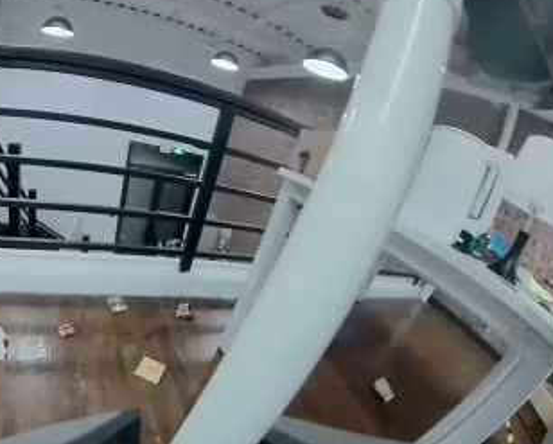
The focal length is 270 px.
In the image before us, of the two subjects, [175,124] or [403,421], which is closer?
[403,421]

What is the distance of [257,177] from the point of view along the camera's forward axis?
5922 mm

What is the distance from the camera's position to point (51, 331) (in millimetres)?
689

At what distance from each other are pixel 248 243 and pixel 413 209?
5.265 metres

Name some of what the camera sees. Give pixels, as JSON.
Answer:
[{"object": "white pole", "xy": [318, 245]}]

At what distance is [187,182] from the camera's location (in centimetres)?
117.3

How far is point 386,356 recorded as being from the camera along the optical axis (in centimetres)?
161.0

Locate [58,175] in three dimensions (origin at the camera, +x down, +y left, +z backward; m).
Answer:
(-1.193, 4.285, -4.394)

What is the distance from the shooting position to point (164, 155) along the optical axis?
6.008 m

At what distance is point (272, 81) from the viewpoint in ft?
19.479

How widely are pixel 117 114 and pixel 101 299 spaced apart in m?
5.265

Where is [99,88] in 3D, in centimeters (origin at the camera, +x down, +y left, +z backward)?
(-283.5, 320.5, -448.0)

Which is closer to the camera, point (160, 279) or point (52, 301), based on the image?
point (52, 301)

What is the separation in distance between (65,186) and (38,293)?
16.758ft

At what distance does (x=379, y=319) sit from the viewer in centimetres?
209.4

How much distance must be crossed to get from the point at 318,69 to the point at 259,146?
2976 mm

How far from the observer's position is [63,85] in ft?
13.116

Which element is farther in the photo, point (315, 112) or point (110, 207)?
point (315, 112)
